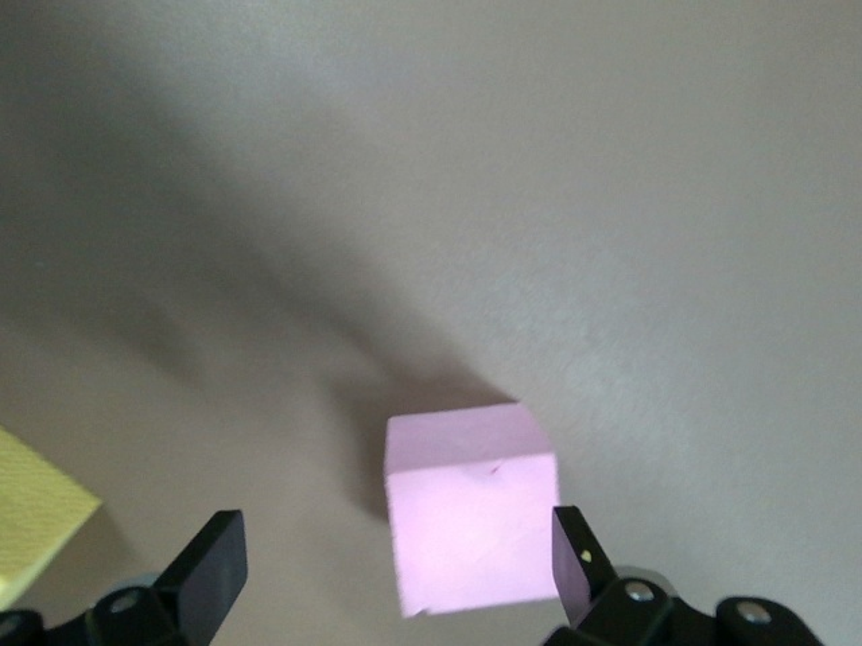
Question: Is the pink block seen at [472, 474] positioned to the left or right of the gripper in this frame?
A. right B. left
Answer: A

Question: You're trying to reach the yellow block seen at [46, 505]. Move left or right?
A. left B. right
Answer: A

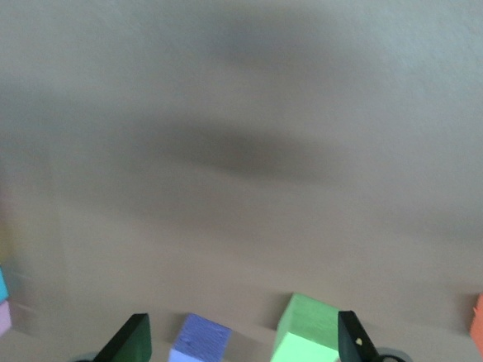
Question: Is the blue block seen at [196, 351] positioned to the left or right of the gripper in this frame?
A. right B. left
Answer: B

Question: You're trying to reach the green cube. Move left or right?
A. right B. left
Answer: A

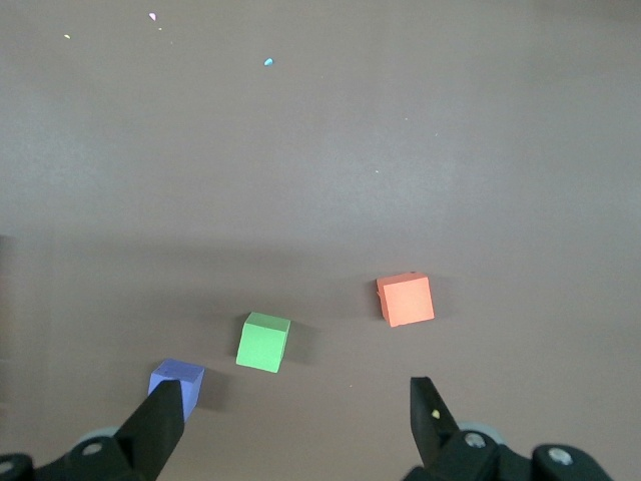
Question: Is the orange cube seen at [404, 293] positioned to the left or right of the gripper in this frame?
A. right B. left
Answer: A

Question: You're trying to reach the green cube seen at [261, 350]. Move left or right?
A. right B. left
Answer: B

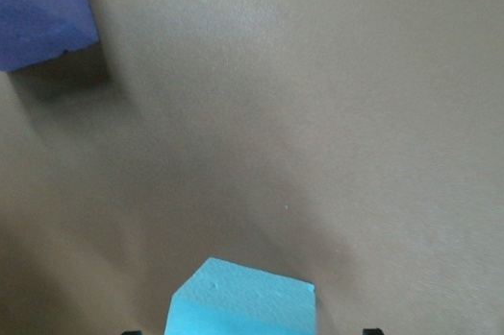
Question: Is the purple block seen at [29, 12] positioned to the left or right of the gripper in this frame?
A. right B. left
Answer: B

